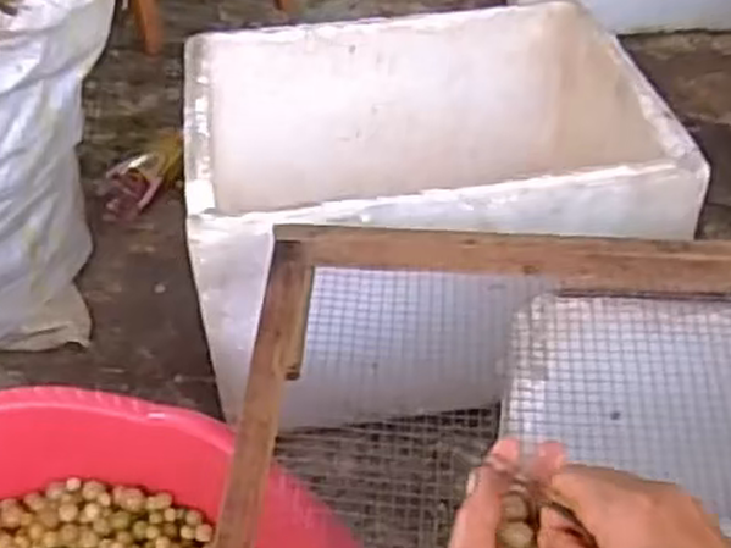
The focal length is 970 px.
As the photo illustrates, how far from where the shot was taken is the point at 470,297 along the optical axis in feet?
3.362

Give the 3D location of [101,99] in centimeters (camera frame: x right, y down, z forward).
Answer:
(-42.3, -27.8, 155.2)

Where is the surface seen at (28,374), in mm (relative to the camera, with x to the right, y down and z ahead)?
(-399, 119, 1131)

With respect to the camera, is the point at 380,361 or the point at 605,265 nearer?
the point at 605,265

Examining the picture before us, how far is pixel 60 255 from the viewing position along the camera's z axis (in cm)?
117.3

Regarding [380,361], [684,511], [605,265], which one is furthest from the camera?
[380,361]

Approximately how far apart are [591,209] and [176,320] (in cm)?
54.3

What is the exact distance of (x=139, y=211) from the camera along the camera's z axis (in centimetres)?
130.6

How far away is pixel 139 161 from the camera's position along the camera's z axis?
4.443ft

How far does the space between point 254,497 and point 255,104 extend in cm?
67.4

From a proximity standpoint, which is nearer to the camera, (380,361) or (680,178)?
(680,178)

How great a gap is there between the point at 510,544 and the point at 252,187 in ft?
2.953

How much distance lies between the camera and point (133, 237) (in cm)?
128.8

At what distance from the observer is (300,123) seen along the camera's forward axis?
47.86 inches

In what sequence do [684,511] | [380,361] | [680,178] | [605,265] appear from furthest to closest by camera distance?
1. [380,361]
2. [680,178]
3. [605,265]
4. [684,511]

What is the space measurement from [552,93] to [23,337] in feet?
2.329

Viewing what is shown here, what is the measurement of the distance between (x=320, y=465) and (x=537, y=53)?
0.552m

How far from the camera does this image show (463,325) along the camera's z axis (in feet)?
3.378

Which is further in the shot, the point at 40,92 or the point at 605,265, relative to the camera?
the point at 40,92

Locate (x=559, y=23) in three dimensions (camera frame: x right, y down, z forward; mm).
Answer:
(225, -289, 1141)

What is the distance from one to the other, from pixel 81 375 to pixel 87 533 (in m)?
0.424

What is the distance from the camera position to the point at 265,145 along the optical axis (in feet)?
4.037

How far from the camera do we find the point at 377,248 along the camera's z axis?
764 mm
